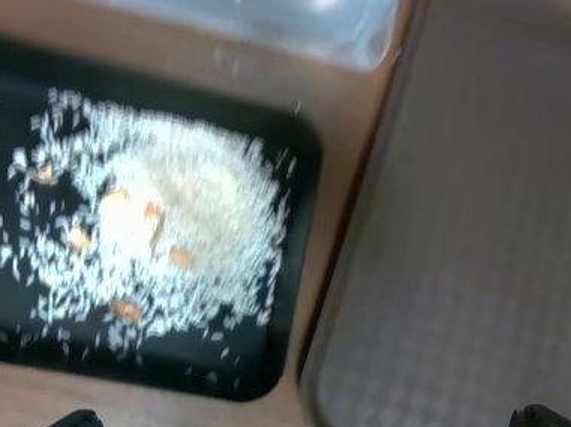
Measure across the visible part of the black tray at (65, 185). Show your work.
Physical size ≈ 19.2 cm
Opposite edges: (36, 365), (86, 61)
Apparent size = √((86 - 36)² + (365 - 61)²) = 308 px
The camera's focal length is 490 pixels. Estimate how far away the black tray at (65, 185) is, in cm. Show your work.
Depth = focal length · physical size / apparent size = 490 · 19.2 / 308 = 30.5 cm
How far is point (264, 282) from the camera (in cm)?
33.2
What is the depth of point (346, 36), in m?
0.37
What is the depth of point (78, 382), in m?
0.30
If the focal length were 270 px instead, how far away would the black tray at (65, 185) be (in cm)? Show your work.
Depth = focal length · physical size / apparent size = 270 · 19.2 / 308 = 16.8 cm
